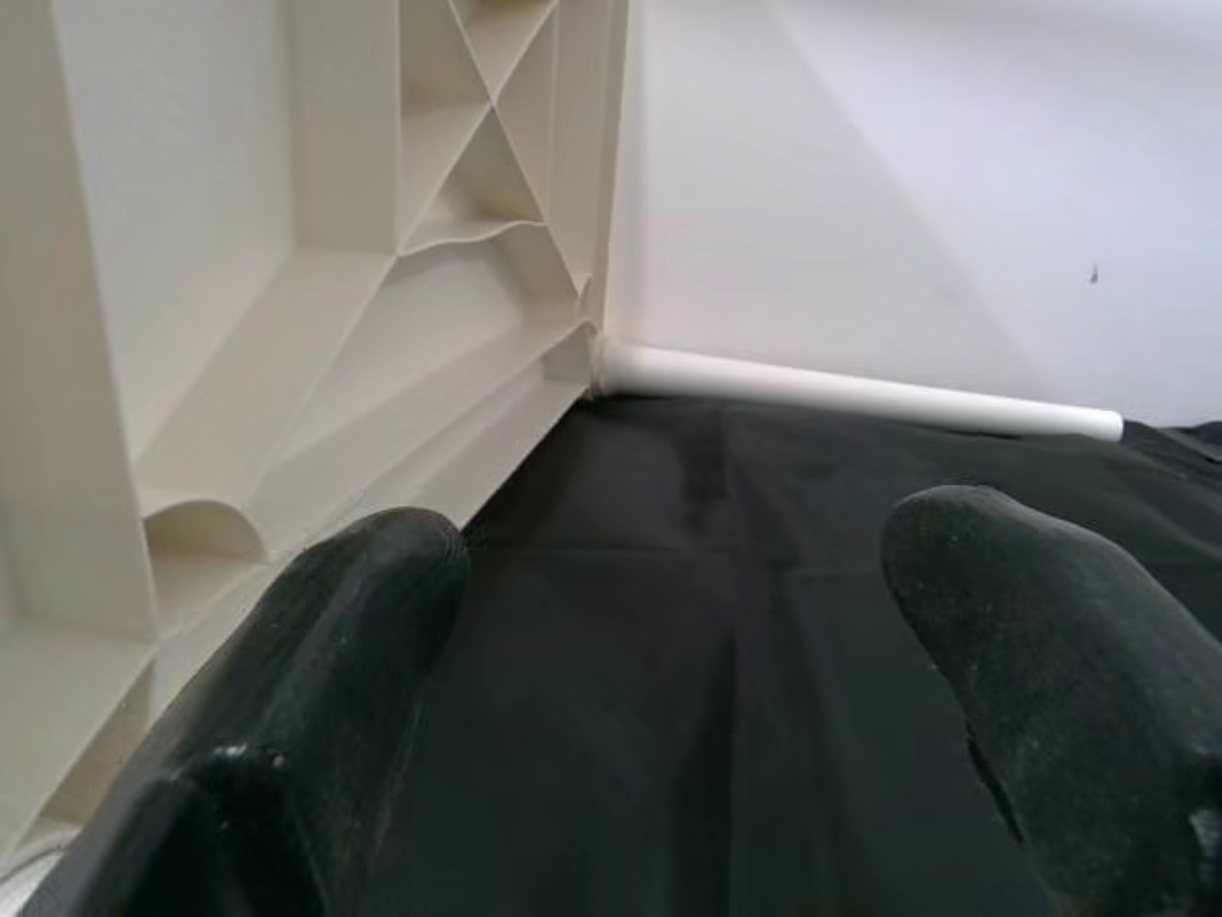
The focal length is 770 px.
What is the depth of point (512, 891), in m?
0.16
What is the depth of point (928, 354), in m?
0.57
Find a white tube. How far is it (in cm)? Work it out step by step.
Location: (631, 371)
Opposite edges: (598, 365), (1120, 420)
Span in the image = sqrt((1120 - 598)^2 + (420 - 365)^2) = 525 px
True span: about 36.4 cm
Distance from the camera = focal length * true span / span in the image = 770 * 36.4 / 525 = 53.4 cm
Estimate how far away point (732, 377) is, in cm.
55.0
